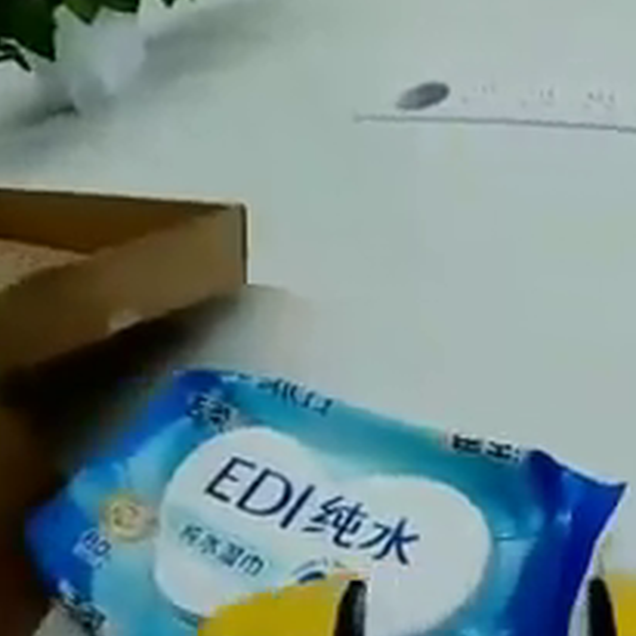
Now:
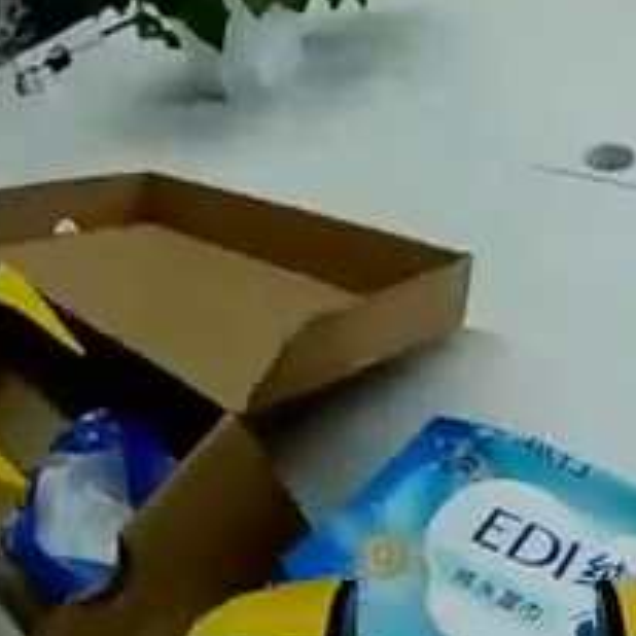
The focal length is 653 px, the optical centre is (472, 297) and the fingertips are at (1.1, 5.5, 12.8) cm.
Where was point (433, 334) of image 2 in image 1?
[212, 292]
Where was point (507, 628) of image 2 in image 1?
[226, 584]
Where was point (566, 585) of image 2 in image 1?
[293, 533]
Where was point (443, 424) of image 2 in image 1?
[193, 377]
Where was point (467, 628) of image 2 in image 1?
[186, 586]
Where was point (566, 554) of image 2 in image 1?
[297, 499]
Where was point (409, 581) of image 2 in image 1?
[149, 543]
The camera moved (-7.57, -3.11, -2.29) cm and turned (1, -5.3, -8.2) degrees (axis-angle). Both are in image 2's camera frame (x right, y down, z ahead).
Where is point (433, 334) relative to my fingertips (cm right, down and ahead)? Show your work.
In image 1: (212, 292)
Lens distortion: too large to triangulate
Depth by eye ≈ 31.7 cm
Right of the camera = (x - centre x) × depth / focal length = (433 - 472) × 31.7 / 653 = -1.9 cm
Down from the camera = (y - centre y) × depth / focal length = (334 - 297) × 31.7 / 653 = 1.8 cm
Offset = (right, down, depth) - fingertips = (-1.9, 1.8, 31.7) - (1.1, 5.5, 12.8) = (-3.0, -3.7, 18.9) cm
Between the fingers? no
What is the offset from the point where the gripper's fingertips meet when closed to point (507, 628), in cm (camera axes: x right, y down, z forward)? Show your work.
In image 1: (226, 584)
Lens distortion: too large to triangulate
Depth by eye ≈ 18.9 cm
Right of the camera ≈ 1.1 cm
Down from the camera ≈ 10.6 cm
Offset = (right, down, depth) - fingertips = (1.1, 10.6, 18.9) - (1.1, 5.5, 12.8) = (0.0, 5.1, 6.1) cm
Between the fingers? no
